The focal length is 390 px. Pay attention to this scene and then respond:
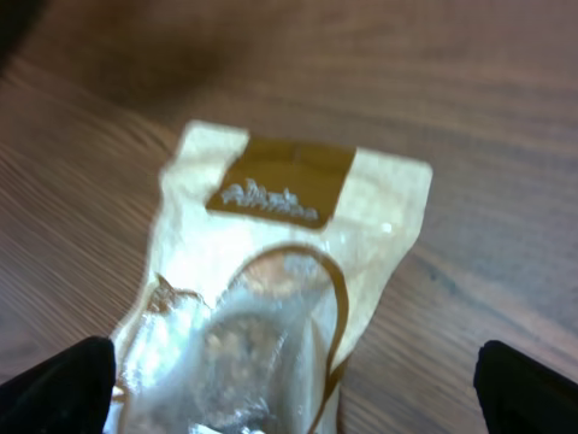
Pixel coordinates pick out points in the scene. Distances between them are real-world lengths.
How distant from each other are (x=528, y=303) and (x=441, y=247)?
0.157 feet

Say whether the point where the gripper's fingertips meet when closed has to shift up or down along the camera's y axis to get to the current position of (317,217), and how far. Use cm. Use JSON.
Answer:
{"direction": "up", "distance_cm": 3.4}

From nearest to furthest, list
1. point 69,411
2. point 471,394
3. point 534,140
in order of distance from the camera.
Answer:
point 69,411, point 471,394, point 534,140

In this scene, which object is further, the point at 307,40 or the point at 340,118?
the point at 307,40

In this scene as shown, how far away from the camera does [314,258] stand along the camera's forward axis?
0.19m

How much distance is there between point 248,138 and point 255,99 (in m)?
0.03

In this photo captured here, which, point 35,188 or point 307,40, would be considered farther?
point 35,188

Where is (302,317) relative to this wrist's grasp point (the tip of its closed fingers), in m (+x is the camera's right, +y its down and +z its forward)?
(0.005, 0.015, 0.097)

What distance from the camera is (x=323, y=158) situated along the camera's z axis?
0.23 metres

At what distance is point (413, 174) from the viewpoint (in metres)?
0.22

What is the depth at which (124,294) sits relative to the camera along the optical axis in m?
0.24

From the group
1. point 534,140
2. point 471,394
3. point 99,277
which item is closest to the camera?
point 471,394

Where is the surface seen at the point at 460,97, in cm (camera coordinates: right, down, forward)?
(10.0, -7.0, 22.3)

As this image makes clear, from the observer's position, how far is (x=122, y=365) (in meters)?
0.21

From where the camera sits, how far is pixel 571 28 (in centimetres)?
21.7

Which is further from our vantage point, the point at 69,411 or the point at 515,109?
the point at 515,109

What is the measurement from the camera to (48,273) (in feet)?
0.86

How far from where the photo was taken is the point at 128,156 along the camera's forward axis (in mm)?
271

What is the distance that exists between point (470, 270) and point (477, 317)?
0.02 meters

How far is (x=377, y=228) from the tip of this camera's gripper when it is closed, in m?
0.12

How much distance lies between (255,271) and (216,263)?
0.02 metres

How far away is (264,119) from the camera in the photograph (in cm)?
25.2

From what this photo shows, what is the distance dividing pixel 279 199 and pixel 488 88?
13.6 cm

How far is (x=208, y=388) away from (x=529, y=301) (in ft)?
0.53

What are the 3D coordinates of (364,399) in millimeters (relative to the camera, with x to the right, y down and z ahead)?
(38, 92, 195)

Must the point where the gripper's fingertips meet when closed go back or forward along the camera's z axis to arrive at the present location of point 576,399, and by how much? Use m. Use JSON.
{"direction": "back", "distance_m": 0.032}

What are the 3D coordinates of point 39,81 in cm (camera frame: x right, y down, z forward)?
(-19.8, -10.8, 31.1)
